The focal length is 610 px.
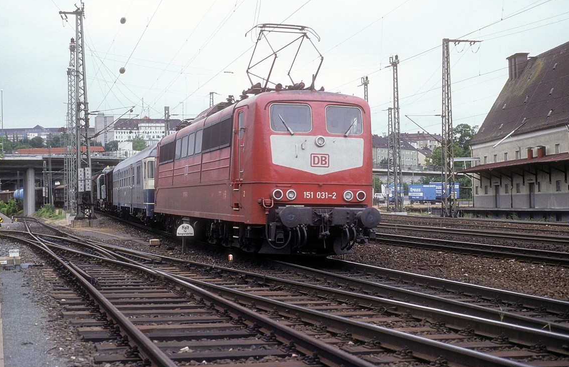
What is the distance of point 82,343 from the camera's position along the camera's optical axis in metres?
6.00

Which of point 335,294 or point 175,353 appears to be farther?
point 335,294

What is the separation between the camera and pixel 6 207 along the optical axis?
210 ft

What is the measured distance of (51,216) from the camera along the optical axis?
4606 centimetres

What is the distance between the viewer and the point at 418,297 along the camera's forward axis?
7.85m

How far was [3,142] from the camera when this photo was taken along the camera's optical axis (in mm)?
29076

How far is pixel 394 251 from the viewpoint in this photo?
1486 cm

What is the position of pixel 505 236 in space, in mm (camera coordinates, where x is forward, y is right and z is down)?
(17957, 6509, 1550)

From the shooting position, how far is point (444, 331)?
20.3 ft

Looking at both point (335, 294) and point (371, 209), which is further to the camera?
point (371, 209)

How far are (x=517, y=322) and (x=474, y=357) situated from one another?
196cm

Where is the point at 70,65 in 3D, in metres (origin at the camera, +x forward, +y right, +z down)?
(39.18, -13.69, -7.53)

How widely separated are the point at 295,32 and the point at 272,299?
7.15 meters

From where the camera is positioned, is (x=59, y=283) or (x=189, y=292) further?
(x=59, y=283)

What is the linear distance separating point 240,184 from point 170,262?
107 inches

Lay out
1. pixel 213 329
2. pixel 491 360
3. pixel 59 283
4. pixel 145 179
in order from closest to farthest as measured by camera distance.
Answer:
pixel 491 360 → pixel 213 329 → pixel 59 283 → pixel 145 179

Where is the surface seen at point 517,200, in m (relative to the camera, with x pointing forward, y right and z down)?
(40.96, 15.66, 1.14)

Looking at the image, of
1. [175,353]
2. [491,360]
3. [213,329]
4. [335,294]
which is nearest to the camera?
[491,360]

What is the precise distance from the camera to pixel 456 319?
6302 mm

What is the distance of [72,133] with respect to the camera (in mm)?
41503

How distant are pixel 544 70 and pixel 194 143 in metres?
37.2

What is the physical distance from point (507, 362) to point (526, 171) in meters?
38.1

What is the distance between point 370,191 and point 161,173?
30.7ft
